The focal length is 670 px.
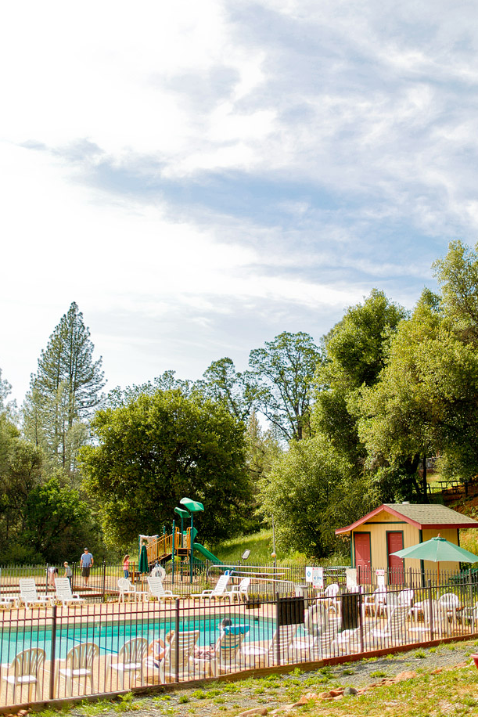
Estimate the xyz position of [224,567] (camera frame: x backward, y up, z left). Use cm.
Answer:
(-2899, -894, 63)

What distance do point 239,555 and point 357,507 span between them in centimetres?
1193

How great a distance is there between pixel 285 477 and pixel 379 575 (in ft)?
48.6

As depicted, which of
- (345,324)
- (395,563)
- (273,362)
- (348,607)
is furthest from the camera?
(273,362)

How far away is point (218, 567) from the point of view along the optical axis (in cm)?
2811

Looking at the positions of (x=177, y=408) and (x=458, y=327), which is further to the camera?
(x=177, y=408)

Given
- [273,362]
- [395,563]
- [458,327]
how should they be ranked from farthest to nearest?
[273,362] > [458,327] > [395,563]

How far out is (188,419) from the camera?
41.4 meters

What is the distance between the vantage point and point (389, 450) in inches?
1313

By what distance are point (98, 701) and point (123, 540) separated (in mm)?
30885

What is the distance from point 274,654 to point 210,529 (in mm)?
28976

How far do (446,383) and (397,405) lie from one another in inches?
106

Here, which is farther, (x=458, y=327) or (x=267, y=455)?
(x=267, y=455)

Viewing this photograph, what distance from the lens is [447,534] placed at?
81.9 ft

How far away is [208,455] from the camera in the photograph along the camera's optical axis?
41.2 meters

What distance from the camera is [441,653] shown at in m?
13.4

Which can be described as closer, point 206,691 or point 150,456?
point 206,691

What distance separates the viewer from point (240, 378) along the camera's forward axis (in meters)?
59.2

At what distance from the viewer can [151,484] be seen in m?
39.8

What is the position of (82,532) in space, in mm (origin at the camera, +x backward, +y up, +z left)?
(-44081, -11273, 10130)

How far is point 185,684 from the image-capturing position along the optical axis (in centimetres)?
1128

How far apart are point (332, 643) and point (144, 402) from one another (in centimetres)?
2911

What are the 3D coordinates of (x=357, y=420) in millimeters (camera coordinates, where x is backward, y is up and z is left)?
(-38496, -3566, -6817)
